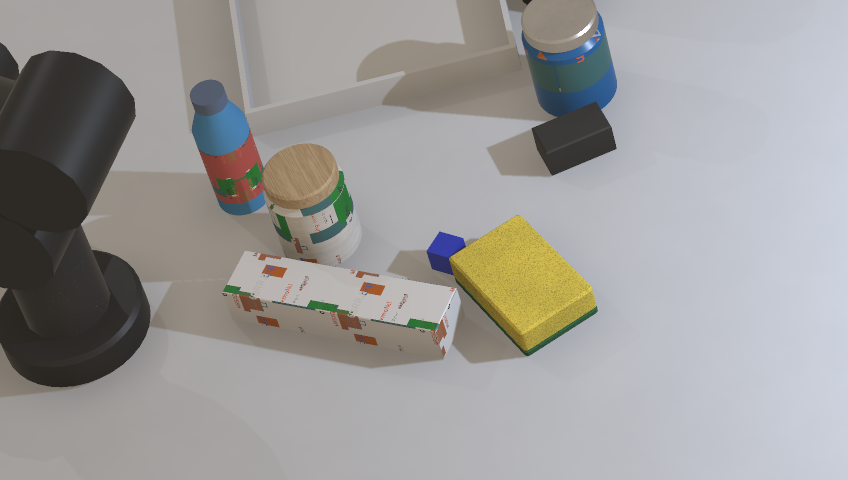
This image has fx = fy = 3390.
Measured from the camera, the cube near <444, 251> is 284 cm away.
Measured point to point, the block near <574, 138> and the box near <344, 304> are 25 cm apart.
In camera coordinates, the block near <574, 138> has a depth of 288 cm.
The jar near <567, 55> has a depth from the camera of 288 cm.
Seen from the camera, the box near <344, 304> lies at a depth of 280 cm.
